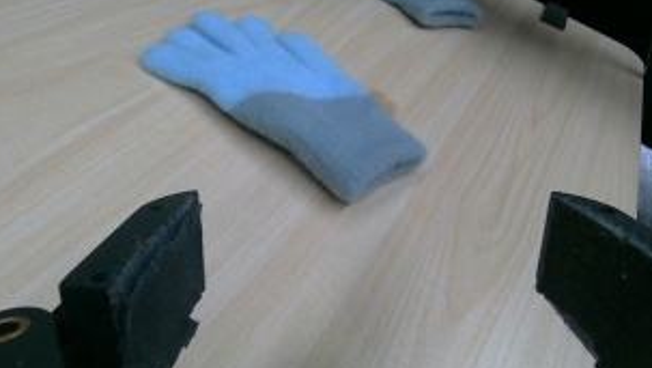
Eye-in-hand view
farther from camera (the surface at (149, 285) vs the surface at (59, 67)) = The surface at (59, 67)
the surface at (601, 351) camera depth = 7.9 cm
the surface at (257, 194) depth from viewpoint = 18.5 cm
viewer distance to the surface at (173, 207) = 8.9 cm
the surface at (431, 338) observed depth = 16.2 cm
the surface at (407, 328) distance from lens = 16.3 cm
